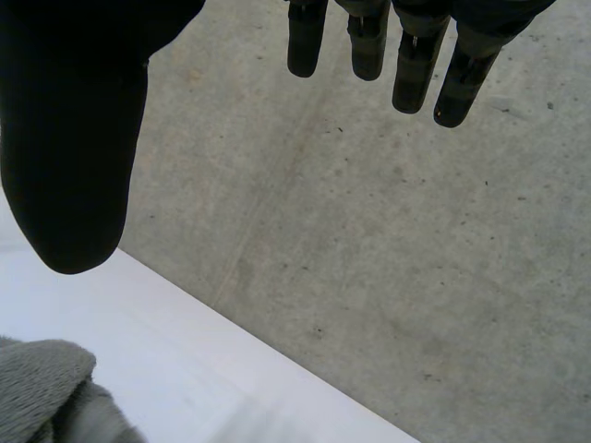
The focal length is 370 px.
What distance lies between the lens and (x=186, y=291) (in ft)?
2.465

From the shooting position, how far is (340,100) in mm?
666

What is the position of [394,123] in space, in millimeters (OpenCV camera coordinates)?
(180, -168, 639)

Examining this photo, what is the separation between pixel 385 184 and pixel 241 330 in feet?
1.272

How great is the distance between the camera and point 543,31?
0.571m

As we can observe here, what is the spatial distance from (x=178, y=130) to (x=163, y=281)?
31.5cm

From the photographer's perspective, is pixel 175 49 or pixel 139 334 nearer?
pixel 139 334

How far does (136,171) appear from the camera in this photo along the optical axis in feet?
2.590

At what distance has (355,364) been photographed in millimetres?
660

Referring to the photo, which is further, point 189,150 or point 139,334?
point 189,150

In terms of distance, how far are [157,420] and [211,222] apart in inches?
15.36

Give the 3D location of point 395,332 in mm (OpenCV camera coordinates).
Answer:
(182, 202, 640)

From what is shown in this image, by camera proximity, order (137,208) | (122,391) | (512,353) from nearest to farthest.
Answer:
(122,391) → (512,353) → (137,208)

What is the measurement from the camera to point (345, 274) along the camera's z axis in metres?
0.664

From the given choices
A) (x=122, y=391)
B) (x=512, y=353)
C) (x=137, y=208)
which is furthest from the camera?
(x=137, y=208)

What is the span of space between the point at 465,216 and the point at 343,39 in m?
0.384

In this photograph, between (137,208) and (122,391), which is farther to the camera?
(137,208)

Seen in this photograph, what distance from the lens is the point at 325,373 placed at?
674 mm

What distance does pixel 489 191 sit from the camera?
1.958 feet

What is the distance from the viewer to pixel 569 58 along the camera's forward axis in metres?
0.563

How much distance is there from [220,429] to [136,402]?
0.357 ft

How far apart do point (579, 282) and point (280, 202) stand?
1.667ft

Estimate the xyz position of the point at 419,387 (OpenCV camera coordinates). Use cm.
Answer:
(22.2, 29.4, 62.9)
